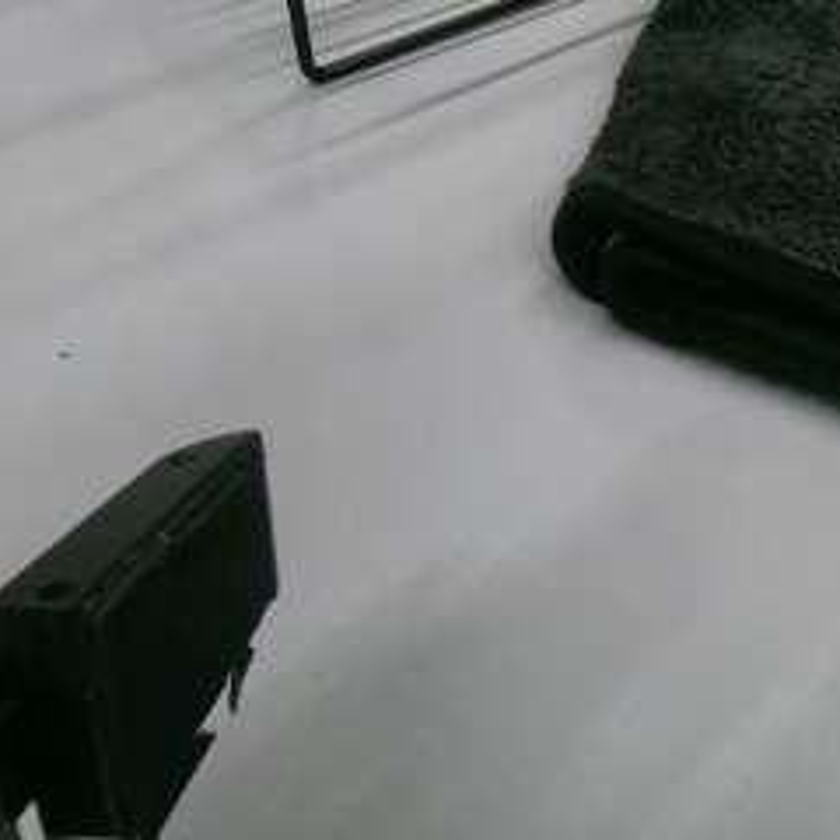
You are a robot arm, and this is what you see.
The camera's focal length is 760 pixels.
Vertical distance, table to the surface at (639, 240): 0.018 meters
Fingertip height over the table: 0.033 meters
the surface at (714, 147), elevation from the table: 0.019 meters
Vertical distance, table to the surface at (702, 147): 0.019 meters
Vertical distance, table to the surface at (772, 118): 0.019 meters
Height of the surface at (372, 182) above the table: 0.000 meters
